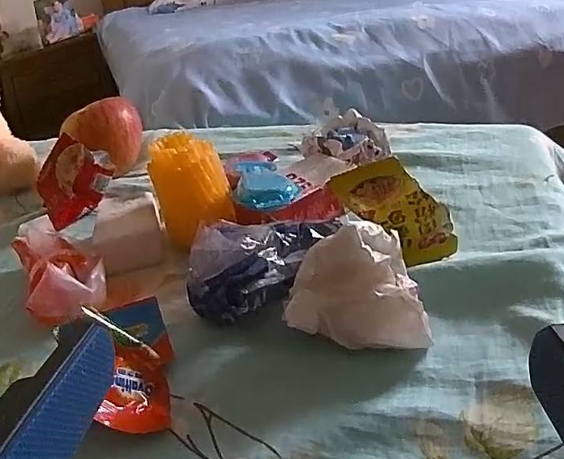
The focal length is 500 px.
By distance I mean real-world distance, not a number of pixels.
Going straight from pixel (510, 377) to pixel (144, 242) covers 24 cm.
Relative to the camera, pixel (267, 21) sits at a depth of 122 cm.
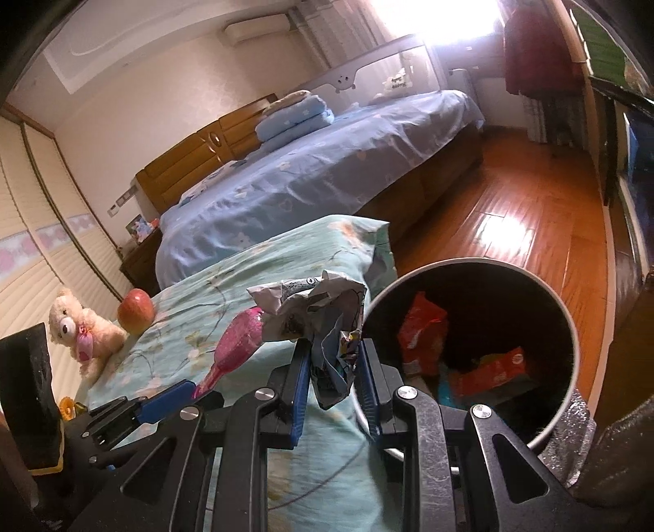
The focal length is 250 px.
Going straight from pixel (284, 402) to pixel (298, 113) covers 175 cm.
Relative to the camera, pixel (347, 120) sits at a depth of 134 cm.
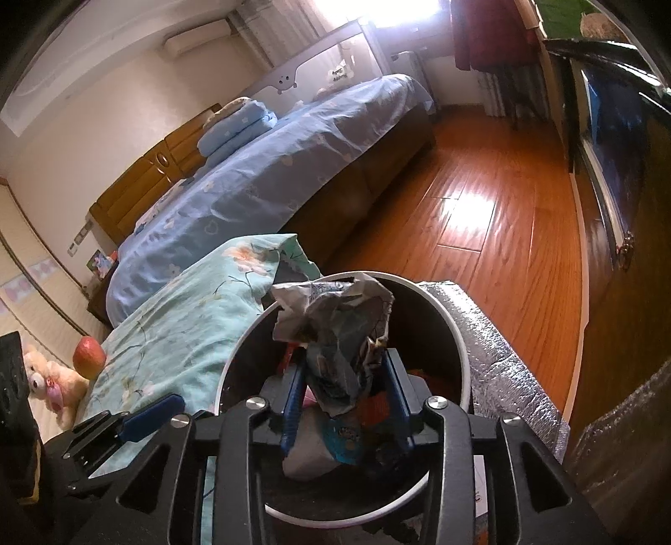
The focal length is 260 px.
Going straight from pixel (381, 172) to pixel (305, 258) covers 76 cm.
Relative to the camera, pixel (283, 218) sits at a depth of 72 cm.
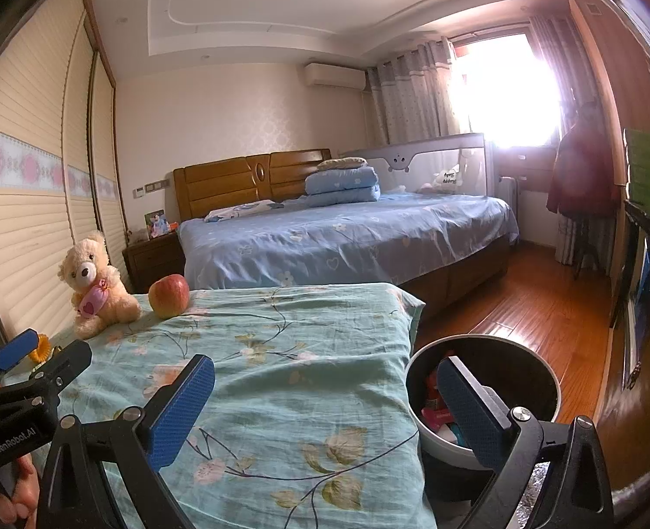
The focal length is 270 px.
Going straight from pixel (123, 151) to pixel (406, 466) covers 287 cm.
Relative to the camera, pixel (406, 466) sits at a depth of 15 cm.
